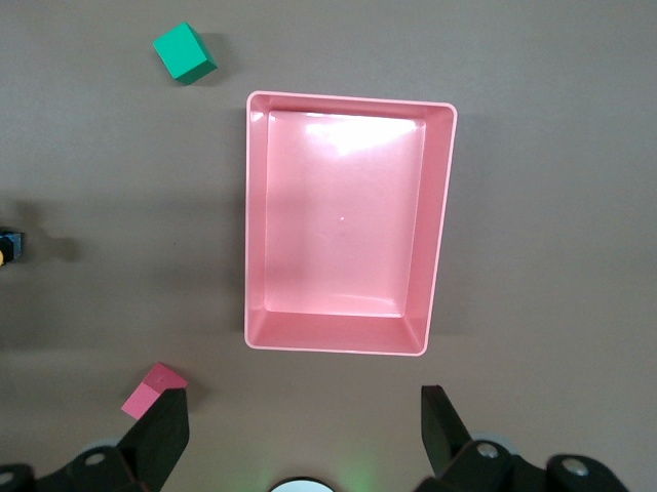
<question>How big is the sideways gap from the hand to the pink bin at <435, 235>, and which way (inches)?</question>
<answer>About 6 inches right, I think.</answer>
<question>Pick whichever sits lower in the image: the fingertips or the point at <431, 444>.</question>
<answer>In the image, the point at <431, 444> appears lower than the fingertips.</answer>
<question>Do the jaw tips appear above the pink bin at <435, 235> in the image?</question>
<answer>No.</answer>
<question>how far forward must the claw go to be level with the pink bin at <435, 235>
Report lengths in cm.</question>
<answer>Looks like 34 centimeters.</answer>
